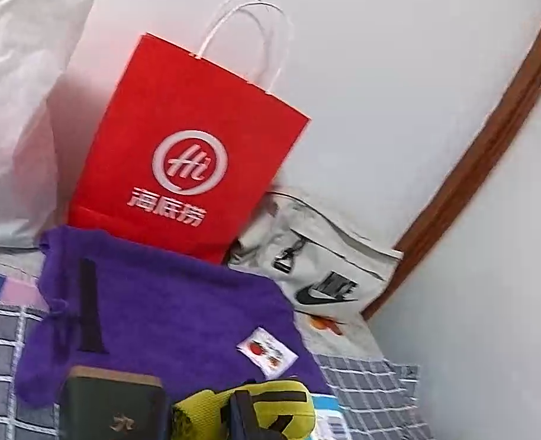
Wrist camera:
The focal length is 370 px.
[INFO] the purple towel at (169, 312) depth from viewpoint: 0.415 m
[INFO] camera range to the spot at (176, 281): 0.467 m
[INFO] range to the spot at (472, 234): 0.762 m
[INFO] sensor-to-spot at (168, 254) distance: 0.457 m
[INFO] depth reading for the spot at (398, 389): 0.610 m
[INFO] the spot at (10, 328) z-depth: 0.260 m
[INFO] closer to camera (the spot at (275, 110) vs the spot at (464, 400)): the spot at (275, 110)
